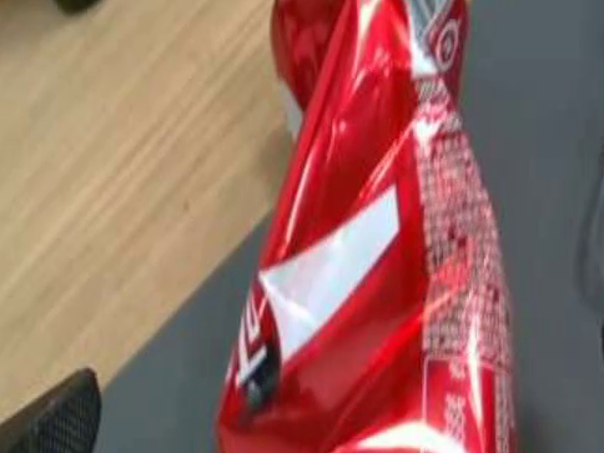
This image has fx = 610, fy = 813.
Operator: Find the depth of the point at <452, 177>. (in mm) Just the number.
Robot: 137
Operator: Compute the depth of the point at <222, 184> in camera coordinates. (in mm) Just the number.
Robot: 231
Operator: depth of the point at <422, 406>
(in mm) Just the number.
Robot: 121
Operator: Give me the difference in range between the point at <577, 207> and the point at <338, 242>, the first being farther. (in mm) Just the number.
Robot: 32
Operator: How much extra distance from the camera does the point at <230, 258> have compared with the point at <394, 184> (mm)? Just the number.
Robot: 78
